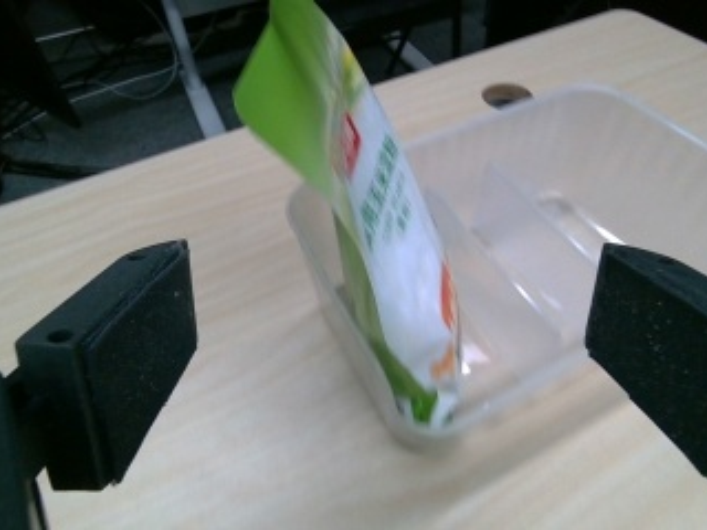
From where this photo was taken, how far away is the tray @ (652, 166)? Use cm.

The tray @ (652, 166) sits about 29.9 cm away.

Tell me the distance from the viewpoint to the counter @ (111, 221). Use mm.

About 386 mm from the camera.

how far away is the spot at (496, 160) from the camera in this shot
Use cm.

It's 32.3 cm away.

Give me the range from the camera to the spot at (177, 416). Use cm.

That's 28.0 cm.

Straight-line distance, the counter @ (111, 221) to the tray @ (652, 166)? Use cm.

Estimated: 39.4 cm.

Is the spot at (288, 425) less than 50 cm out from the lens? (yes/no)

Yes

